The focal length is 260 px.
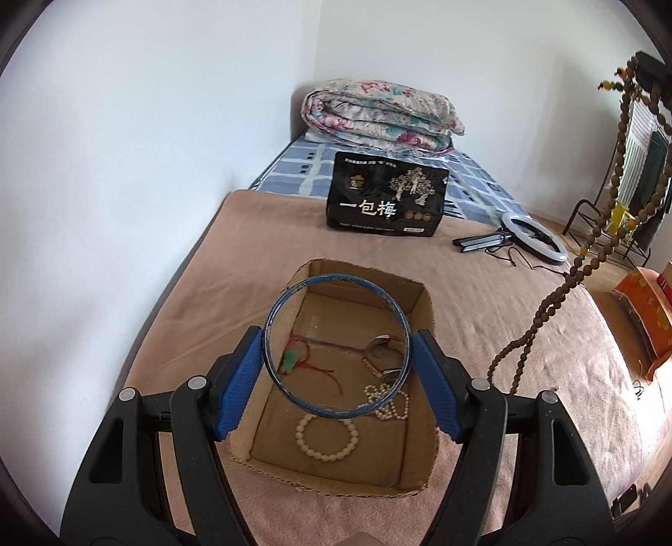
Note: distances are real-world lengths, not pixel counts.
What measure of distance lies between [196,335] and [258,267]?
0.151 meters

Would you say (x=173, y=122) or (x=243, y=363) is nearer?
(x=243, y=363)

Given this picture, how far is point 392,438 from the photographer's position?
21.9 cm

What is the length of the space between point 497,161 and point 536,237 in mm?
1166

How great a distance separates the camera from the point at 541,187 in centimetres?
148.9

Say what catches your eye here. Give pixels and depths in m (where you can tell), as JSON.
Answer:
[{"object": "bed", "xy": [483, 308], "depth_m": 0.381}, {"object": "cardboard box", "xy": [424, 458], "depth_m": 0.170}, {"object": "blue bangle", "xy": [336, 345]}]

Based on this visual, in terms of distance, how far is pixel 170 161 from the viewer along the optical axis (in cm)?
30.6

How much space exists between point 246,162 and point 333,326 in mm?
504

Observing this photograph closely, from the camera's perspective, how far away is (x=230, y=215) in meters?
0.491

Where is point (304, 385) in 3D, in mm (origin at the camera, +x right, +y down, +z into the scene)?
(-35, 131, 259)

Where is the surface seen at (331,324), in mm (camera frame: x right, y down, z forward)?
(-7, 76, 325)

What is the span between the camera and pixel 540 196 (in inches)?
60.50

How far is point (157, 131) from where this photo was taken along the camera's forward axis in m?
0.254

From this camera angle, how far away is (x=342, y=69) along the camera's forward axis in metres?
1.182

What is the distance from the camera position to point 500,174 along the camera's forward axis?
4.907 ft

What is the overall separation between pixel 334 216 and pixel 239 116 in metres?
0.337

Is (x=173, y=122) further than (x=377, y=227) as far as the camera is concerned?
No
